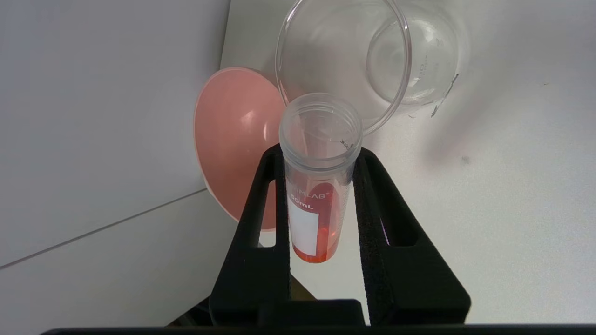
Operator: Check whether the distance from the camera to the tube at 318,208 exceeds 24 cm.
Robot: No.
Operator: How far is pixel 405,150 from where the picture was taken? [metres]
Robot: 0.250 m.
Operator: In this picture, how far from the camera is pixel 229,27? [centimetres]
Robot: 34.3 cm.
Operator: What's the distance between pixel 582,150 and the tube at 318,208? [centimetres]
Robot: 17.4 cm.
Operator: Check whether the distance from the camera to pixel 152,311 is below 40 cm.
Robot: No.
